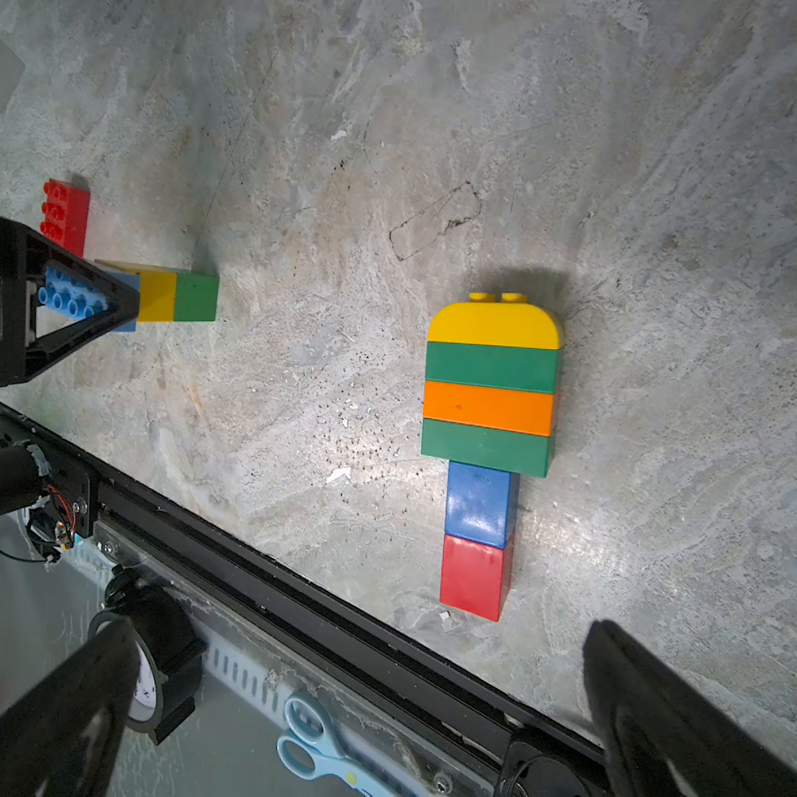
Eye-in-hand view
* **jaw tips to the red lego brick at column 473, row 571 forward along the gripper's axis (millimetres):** 112
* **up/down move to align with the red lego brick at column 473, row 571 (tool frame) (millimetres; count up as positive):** -97
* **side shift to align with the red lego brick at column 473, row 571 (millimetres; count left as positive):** -62
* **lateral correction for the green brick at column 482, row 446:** right
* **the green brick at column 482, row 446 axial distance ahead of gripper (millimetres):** 130
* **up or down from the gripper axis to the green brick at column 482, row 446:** down
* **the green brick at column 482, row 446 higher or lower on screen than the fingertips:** higher
